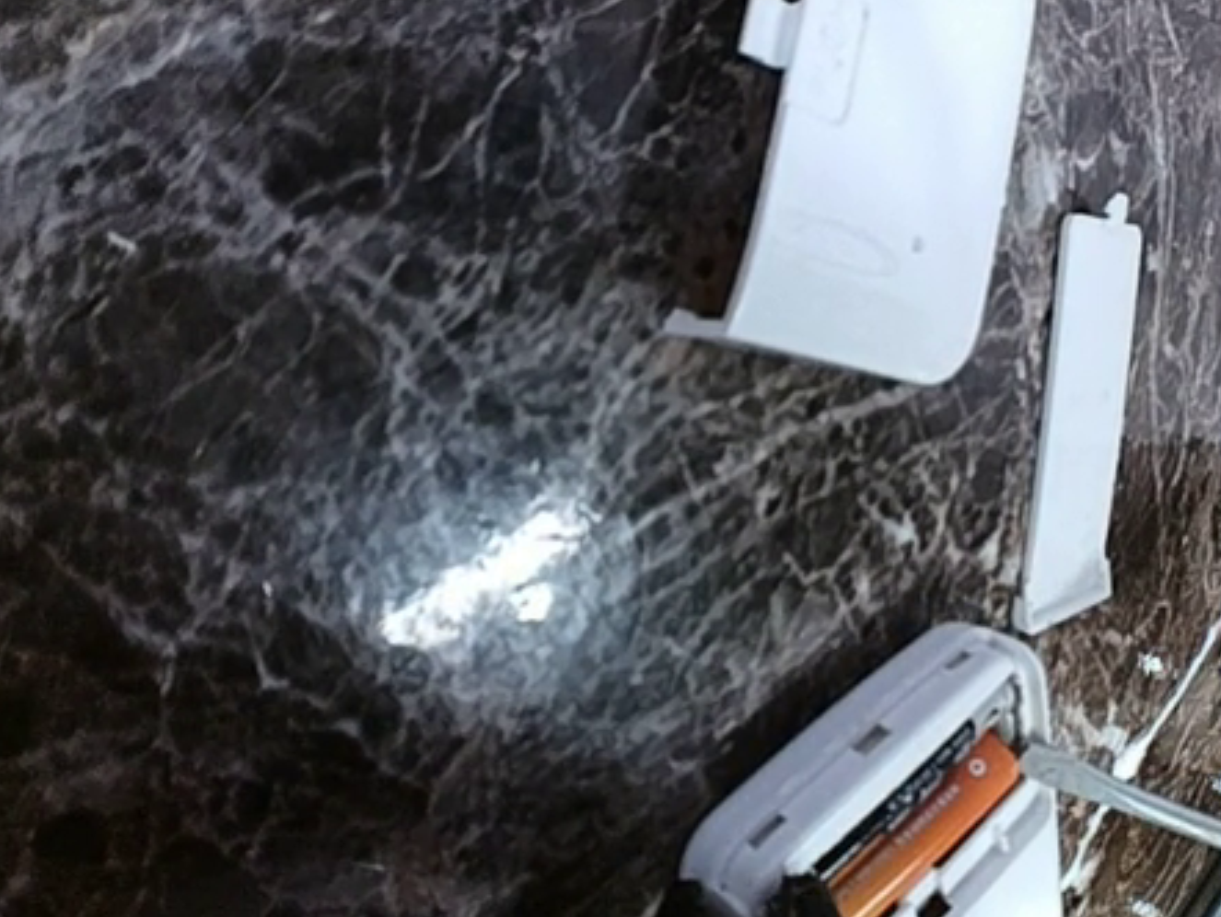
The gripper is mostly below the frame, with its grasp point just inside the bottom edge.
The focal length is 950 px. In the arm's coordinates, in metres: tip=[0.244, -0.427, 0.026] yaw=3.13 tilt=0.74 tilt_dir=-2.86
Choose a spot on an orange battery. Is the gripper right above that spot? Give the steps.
Orange battery: pixel (879, 876)
Where the gripper would land: (683, 867)
Gap right in the image ≈ 0.017 m
Gap up in the image ≈ -0.002 m
Image right, in the arm's axes = (cos(yaw), sin(yaw)) = (cos(3.13), sin(3.13)) = (-1.000, 0.012)
Image up, in the arm's axes = (-sin(yaw), cos(yaw)) = (-0.012, -1.000)
Move = gap right × image right + gap up × image up = 0.017 × (-1.000, 0.012) + (-0.002) × (-0.012, -1.000) = (-0.017, 0.002) m
Goal = tip + move = (0.244, -0.427) + (-0.017, 0.002) = (0.227, -0.425) m
Length of the move = √((-0.017)² + 0.002²) = 0.017 m
Lined up (within 0.02 m)? 0.017 < 0.02, so yes
